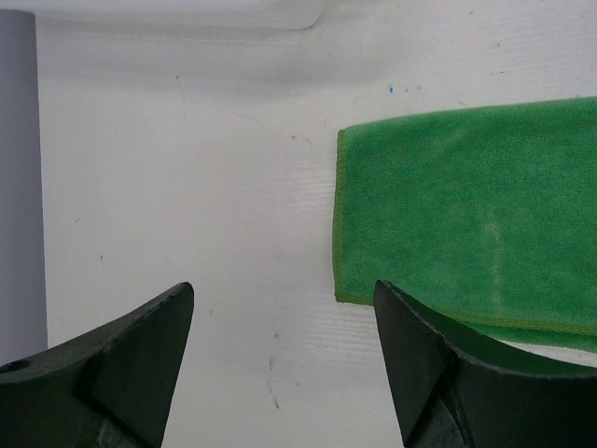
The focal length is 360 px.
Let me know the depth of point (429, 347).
8.8 cm
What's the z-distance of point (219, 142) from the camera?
30.0 cm
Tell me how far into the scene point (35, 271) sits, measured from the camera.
38.2 cm
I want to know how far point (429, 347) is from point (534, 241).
17.1 cm
